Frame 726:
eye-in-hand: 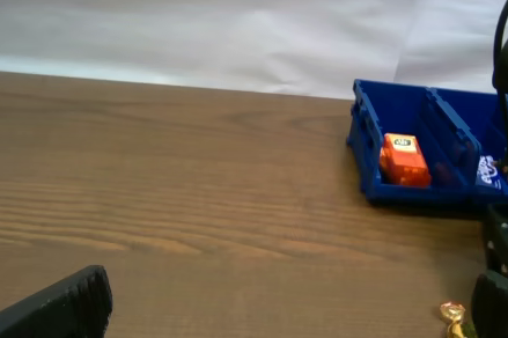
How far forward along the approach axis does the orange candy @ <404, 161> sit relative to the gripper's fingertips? Approx. 28.3 cm
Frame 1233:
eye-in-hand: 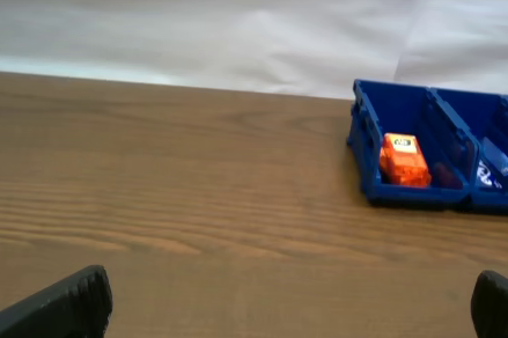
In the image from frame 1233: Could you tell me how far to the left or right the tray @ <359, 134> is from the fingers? Right by 6.9 cm
